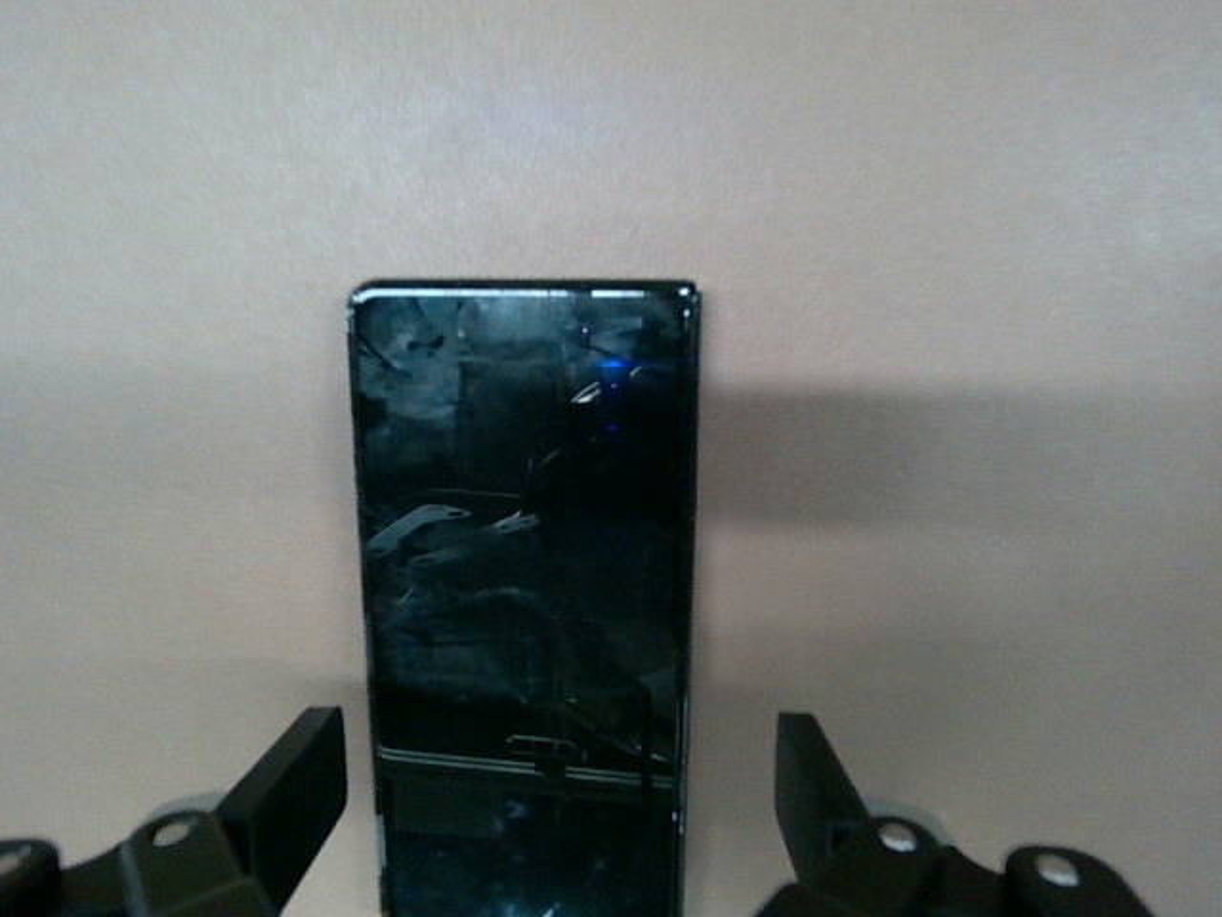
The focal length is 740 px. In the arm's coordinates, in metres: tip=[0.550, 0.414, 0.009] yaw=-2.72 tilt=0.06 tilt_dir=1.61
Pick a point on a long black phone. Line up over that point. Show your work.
Long black phone: pixel (524, 411)
Spot straight below the gripper: (567, 725)
Error right in the picture ≈ -0.008 m
Error up in the picture ≈ 0.070 m
Picture right, in the arm's axes = (cos(yaw), sin(yaw)) = (cos(-2.72), sin(-2.72)) = (-0.912, -0.409)
Picture up, in the arm's axes = (-sin(yaw), cos(yaw)) = (0.409, -0.912)
Move = error right × picture right + error up × picture up = -0.008 × (-0.912, -0.409) + 0.070 × (0.409, -0.912) = (0.036, -0.061) m
Target = tip + move = (0.550, 0.414) + (0.036, -0.061) = (0.586, 0.353) m
Length of the move = √(0.036² + (-0.061)²) = 0.071 m
Lined up already (within 0.02 m)? 0.071 ≥ 0.02, so no
